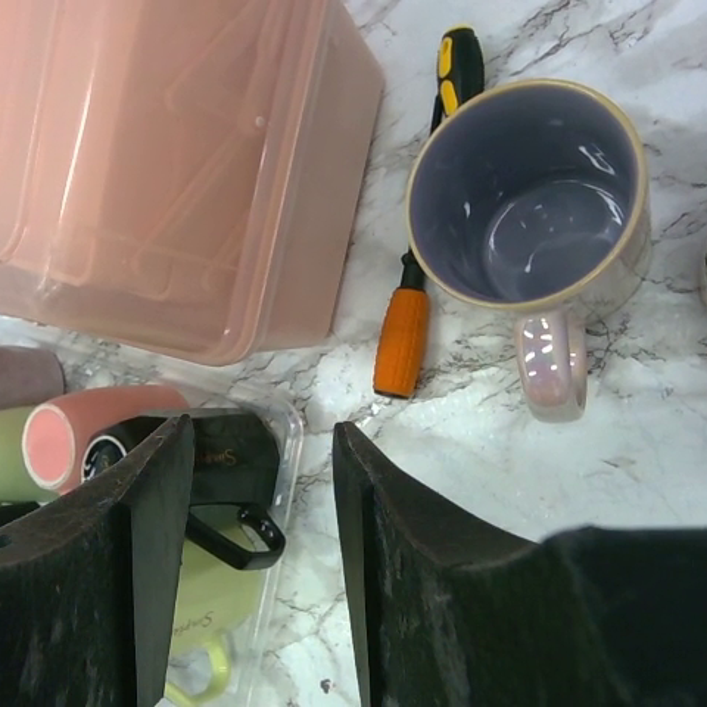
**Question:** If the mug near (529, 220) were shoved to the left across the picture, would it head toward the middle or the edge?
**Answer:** the middle

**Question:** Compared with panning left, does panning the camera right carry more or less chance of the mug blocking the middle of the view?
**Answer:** more

